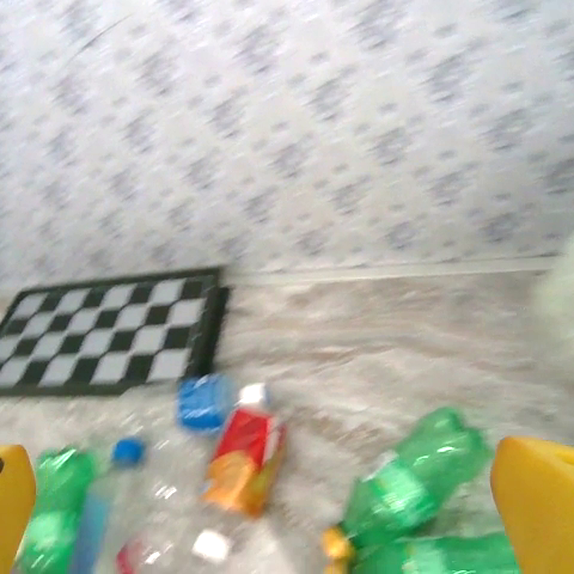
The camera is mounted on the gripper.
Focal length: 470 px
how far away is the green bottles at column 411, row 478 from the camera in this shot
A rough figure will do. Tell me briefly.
Looks like 0.37 m.
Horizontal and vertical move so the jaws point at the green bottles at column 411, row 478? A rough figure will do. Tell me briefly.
0.12 m to the right and 0.23 m down should do it.
